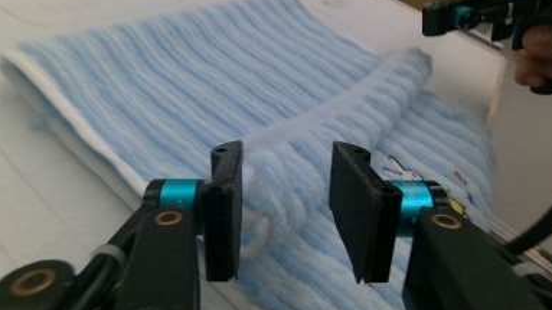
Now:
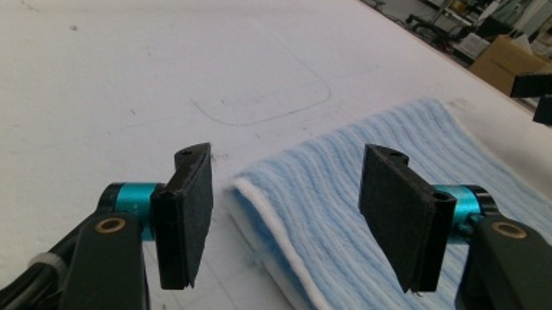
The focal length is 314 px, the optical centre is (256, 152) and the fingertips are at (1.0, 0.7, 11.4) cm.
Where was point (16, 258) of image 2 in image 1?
out of view
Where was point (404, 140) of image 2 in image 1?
[243, 23]
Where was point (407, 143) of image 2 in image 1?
[247, 25]
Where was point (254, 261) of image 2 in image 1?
[40, 125]
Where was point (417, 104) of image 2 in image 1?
out of view
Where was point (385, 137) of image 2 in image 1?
[219, 22]
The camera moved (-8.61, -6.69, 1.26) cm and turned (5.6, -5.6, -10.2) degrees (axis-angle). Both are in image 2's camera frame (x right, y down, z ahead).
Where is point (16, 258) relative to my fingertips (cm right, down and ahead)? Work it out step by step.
In image 1: out of view, so can't triangulate
Depth ≈ 12.0 cm
Right of the camera = (x − centre x) × depth / focal length = (16 − 256) × 12.0 / 314 = -9.2 cm
Down from the camera = (y − centre y) × depth / focal length = (258 − 152) × 12.0 / 314 = 4.1 cm
From the fingertips = (right, down, depth) − fingertips = (-9.2, 4.1, 12.0) − (1.0, 0.7, 11.4) = (-10.2, 3.4, 0.6) cm
Between the fingers? no
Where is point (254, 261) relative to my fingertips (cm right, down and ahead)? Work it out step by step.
In image 1: (40, 125)
Lens distortion: small
With the camera's turn undone = (40, 125) rotated by (-5.6, 5.6, 10.2) degrees = (89, 124)
Parallax in x = 89 − 254 = -165 px
Pixels from centre = 89 − 256 = -167 px
Depth = (focal length × move right − pixels from centre × move ahead) / parallax = (314 × (-8.61) − (-167) × 1.26) / (-165) = (-2703.54 − (-210.42)) / (-165) = -2493.12 / (-165) = 15.1 cm
Right of the camera = (x − centre x) × depth / focal length = (254 − 256) × 15.1 / 314 = -0.1 cm
Down from the camera = (y − centre y) × depth / focal length = (261 − 152) × 15.1 / 314 = 5.2 cm
From the fingertips = (right, down, depth) − fingertips = (-0.1, 5.2, 15.1) − (1.0, 0.7, 11.4) = (-1.1, 4.5, 3.7) cm
Between the fingers? no
